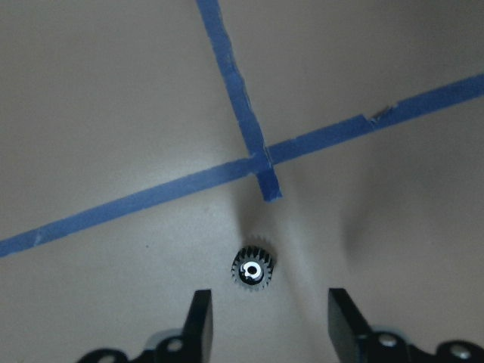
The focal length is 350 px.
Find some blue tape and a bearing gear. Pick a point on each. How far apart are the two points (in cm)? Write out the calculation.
Blue tape: at (212, 24), depth ≈ 17.1 cm
Bearing gear: at (252, 266), depth ≈ 18.9 cm
Gap in the image plane ≈ 12.4 cm
Depth gap = 18.9 - 17.1 = 1.8 cm
Total distance = √(gap in the image plane² + depth gap²) = √(12.4² + 1.8²) = 12.5 cm
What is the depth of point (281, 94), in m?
0.174
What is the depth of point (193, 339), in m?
0.115
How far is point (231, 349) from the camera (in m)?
0.202
